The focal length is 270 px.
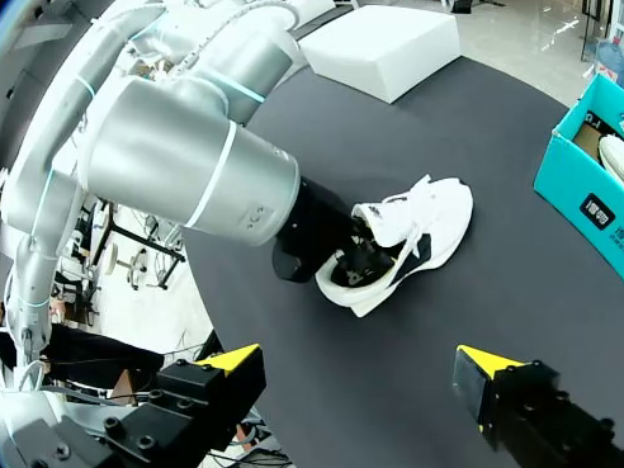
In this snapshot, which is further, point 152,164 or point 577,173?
point 577,173

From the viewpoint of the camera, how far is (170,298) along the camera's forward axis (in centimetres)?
197.4

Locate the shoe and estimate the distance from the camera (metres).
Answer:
[411, 234], 0.363 metres

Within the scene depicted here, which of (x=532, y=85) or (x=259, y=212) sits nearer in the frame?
(x=259, y=212)

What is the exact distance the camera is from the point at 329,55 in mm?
613

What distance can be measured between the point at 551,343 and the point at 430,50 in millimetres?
693

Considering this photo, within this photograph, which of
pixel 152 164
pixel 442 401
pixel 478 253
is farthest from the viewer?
pixel 478 253

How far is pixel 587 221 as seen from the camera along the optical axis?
0.826 ft

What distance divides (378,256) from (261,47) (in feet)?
1.021

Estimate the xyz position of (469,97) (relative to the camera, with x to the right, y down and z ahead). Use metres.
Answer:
(0.356, -0.340, 0.492)

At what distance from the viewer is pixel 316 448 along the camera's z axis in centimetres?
36.5

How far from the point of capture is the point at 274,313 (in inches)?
20.06

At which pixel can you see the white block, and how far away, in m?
[386,48], 0.475 m

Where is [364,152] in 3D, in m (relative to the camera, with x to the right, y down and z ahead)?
(0.111, -0.180, 0.560)

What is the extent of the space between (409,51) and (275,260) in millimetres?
554

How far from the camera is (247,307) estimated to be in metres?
0.548

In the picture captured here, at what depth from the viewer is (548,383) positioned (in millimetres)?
48

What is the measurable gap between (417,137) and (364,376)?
48.2 cm

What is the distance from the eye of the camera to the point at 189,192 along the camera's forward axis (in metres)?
0.179
